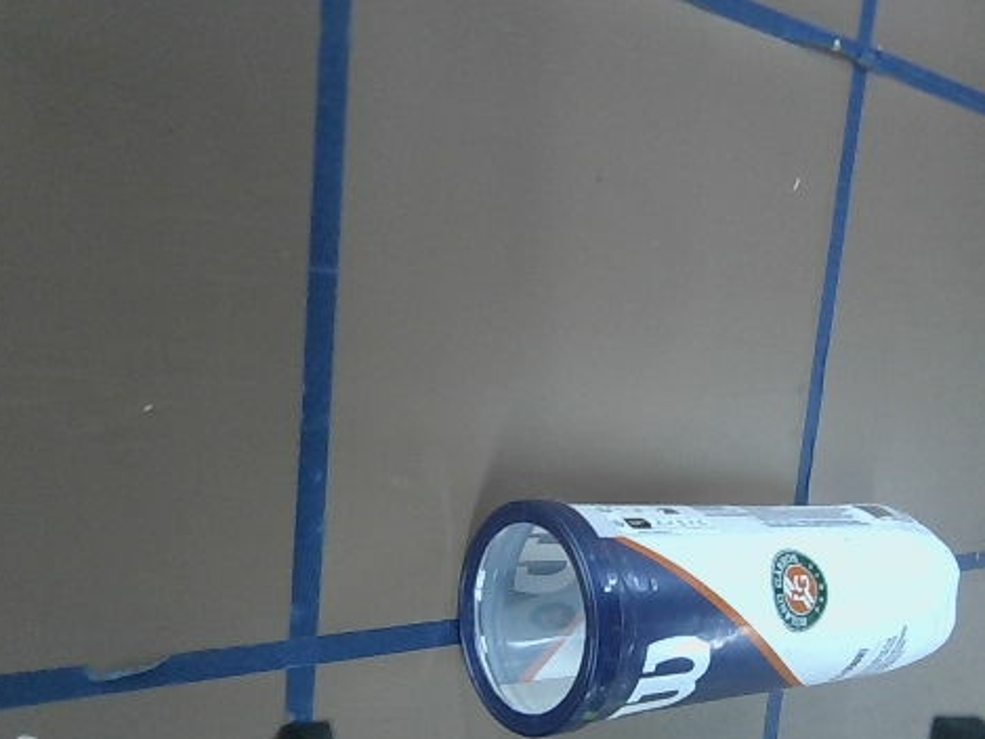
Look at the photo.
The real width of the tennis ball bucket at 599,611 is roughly 68 millimeters.
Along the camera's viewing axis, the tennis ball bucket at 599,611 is 295 millimeters out.
